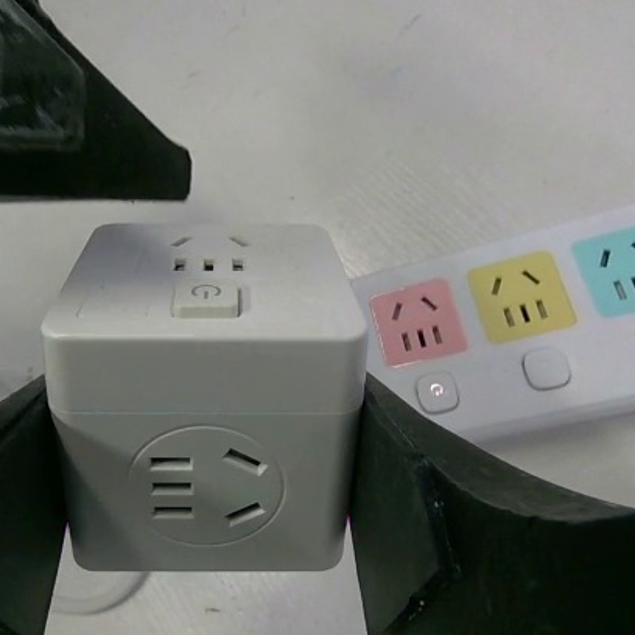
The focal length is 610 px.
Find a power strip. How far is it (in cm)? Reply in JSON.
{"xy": [578, 321], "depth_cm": 23.8}
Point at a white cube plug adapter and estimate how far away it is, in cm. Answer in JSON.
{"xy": [204, 347], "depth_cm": 10.5}
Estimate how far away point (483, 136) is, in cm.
31.0
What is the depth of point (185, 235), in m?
0.145
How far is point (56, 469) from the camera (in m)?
0.122
